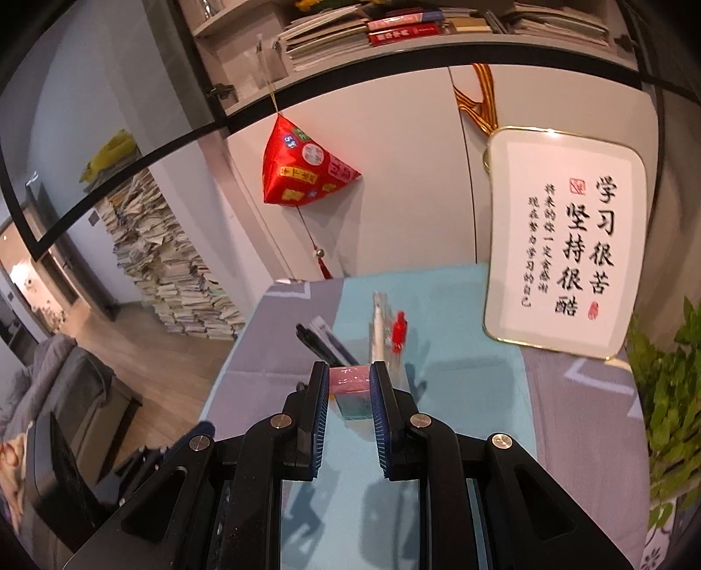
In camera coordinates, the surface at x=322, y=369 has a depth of 11.3 centimeters.
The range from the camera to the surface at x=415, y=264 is 66.4 centimeters.
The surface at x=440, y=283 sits 38.8 centimeters from the camera.
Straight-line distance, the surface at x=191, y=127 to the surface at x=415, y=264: 63.9 centimeters.
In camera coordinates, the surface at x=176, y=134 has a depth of 40.2 centimeters.
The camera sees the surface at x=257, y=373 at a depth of 36.8 centimeters.
